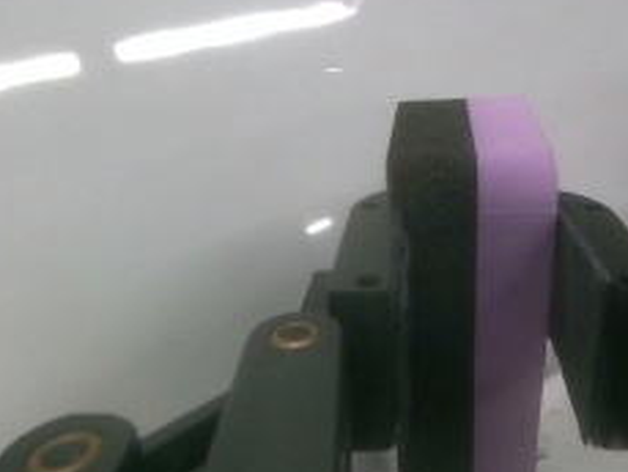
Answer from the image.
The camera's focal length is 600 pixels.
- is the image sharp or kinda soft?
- It's fairly soft and a bit grainy, with bright light reflections on the glossy surface.
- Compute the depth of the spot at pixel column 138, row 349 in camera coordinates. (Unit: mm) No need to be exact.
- 185 millimetres.
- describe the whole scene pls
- A dark gripper with brass-coloured rings at its joints is holding a two-tone block, black foam on one side and purple on the other. Behind it is a glossy, pale grey-white surface with bright streaks of reflected light.
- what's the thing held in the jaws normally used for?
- It looks like a whiteboard eraser, which is normally used to wipe marker off a board.
